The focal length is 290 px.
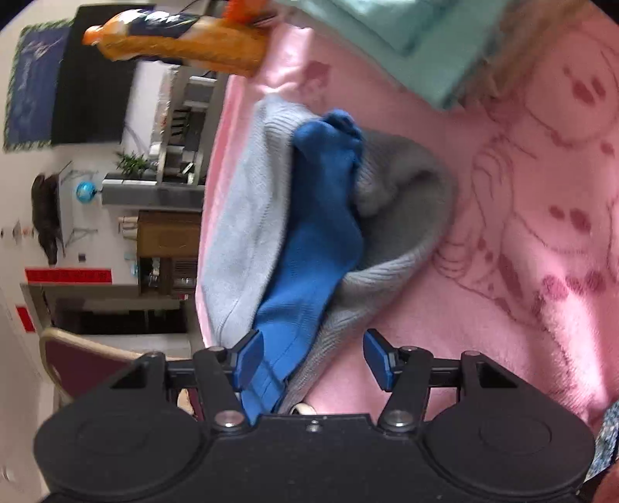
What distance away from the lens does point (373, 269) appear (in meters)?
0.14

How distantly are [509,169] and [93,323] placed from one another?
157.53 inches

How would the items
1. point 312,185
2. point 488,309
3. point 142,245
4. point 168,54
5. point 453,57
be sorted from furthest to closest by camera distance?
point 142,245 → point 168,54 → point 312,185 → point 488,309 → point 453,57

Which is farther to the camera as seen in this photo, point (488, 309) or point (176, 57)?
point (176, 57)

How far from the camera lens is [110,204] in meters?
1.88

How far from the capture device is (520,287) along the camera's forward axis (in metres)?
0.10

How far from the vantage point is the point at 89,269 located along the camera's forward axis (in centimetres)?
224.7

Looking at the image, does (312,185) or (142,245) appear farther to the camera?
(142,245)

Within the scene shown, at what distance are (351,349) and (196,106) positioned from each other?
87.82 inches

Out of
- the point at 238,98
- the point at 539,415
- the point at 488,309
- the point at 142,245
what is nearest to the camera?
the point at 539,415

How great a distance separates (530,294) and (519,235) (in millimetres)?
24

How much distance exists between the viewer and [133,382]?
6.8cm

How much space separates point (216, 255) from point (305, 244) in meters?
0.15

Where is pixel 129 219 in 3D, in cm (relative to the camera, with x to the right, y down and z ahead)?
(-157.6, -40.1, 204.4)

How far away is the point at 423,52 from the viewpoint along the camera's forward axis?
80mm

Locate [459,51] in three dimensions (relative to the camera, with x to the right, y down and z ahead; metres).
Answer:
(0.051, -0.077, 0.071)

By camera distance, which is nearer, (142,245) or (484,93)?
(484,93)

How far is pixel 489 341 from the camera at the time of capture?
107 millimetres

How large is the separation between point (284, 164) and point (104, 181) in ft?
7.85

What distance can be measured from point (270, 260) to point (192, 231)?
2.29 metres

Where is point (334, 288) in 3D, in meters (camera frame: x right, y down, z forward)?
(0.011, 0.012, 0.166)

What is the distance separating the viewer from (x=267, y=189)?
221 millimetres

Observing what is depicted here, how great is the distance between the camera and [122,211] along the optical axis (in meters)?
2.08
